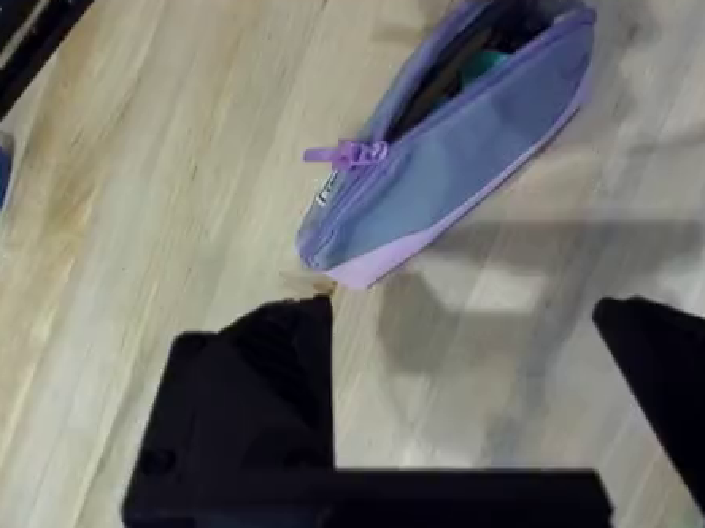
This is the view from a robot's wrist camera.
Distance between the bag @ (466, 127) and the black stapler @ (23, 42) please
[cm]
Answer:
about 40.6 centimetres
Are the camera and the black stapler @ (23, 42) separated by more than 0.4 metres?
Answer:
yep
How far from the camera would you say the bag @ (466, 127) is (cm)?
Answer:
about 31.4 centimetres
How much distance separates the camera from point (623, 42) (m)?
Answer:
about 0.375 metres
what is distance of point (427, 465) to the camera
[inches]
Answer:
about 15.8 inches
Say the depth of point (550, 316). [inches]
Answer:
about 15.0 inches
